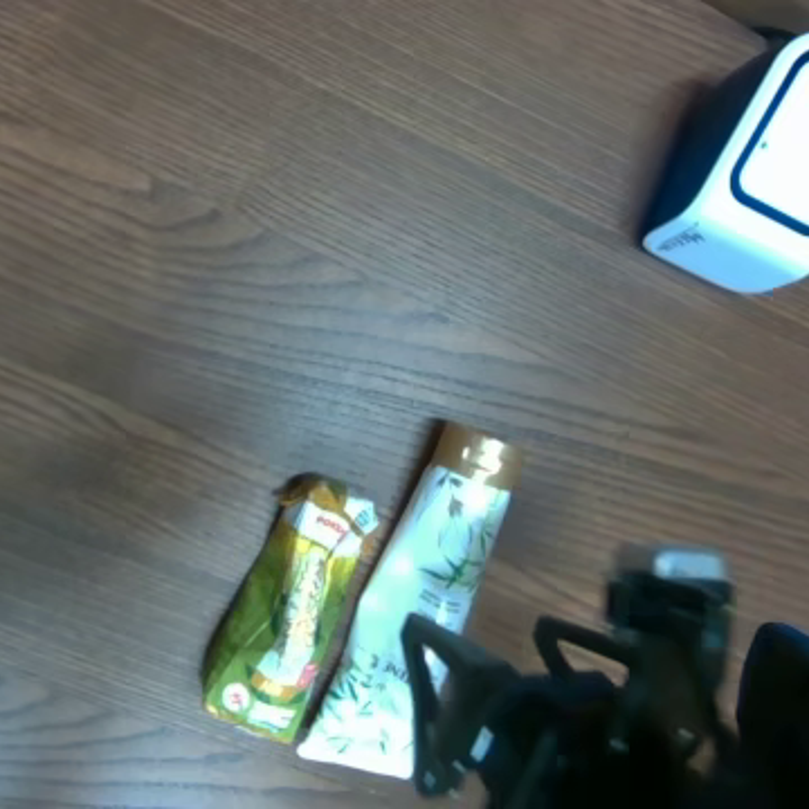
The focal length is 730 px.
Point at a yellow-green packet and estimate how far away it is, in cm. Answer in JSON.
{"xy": [275, 632], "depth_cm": 37.9}
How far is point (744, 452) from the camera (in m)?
0.478
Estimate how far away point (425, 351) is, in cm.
43.5
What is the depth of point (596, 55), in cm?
44.9
